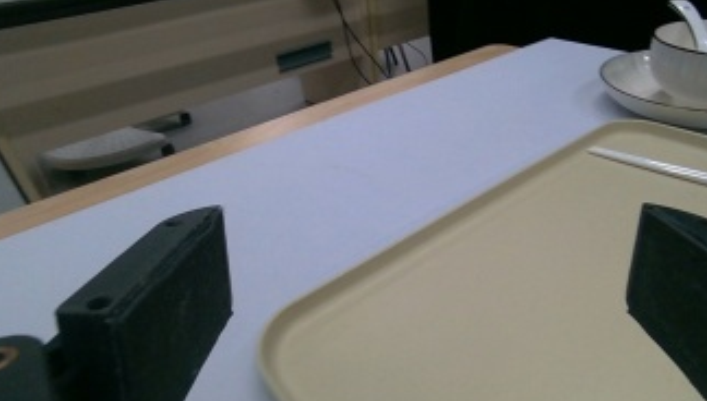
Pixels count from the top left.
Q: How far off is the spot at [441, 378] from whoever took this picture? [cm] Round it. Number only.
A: 22
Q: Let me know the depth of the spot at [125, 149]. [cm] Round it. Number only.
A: 163
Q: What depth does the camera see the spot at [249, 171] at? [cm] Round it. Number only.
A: 43
